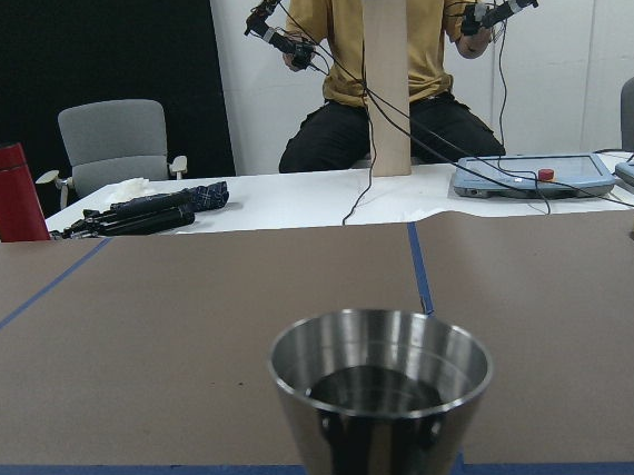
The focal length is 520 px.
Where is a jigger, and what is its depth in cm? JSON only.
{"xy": [380, 395], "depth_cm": 13.5}
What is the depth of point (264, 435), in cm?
33.0
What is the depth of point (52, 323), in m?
0.49
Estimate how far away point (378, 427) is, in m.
0.10
